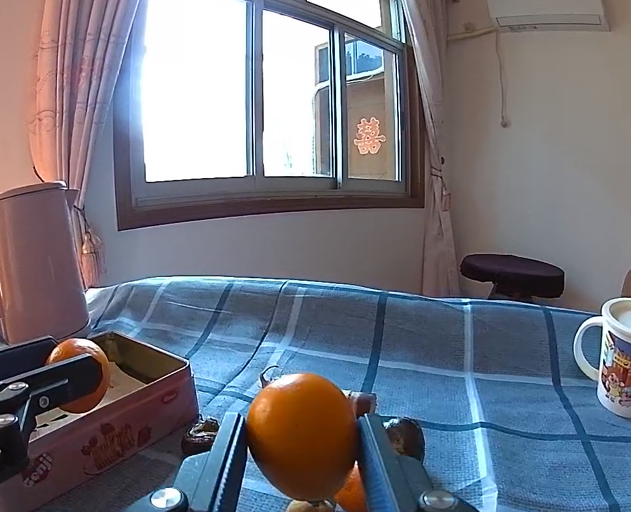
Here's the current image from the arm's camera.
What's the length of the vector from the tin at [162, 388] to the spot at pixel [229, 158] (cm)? 142.7
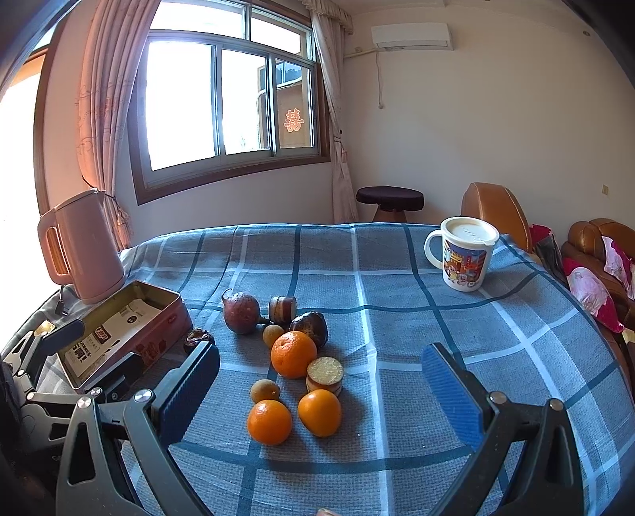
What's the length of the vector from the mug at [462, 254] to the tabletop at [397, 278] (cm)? 11.9
